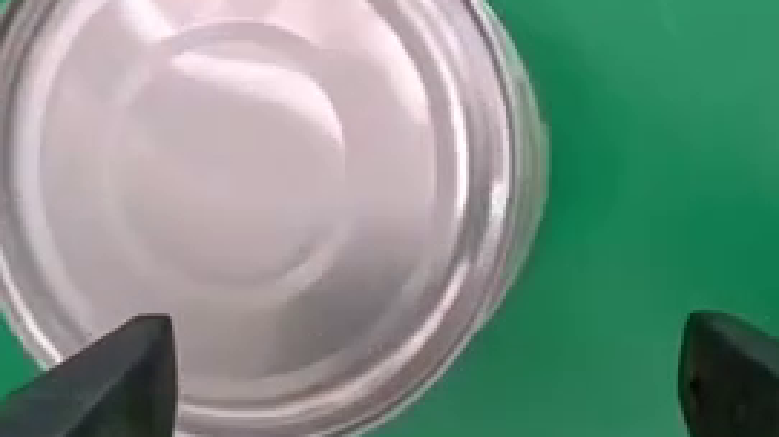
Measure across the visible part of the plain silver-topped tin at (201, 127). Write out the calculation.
Real size ≈ 8.4 cm
Edges: (6, 5), (496, 312)
Apparent size = √((496 − 6)² + (312 − 5)²) = 578 px
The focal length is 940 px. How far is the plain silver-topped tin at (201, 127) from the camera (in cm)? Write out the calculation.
Depth = focal length × real size ÷ apparent size = 940 × 8.4 ÷ 578 = 13.7 cm
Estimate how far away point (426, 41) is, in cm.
12.0
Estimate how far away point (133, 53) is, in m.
0.133
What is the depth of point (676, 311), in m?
0.176
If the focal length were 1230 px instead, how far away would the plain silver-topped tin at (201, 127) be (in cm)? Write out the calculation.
Depth = focal length × real size ÷ apparent size = 1230 × 8.4 ÷ 578 = 17.9 cm
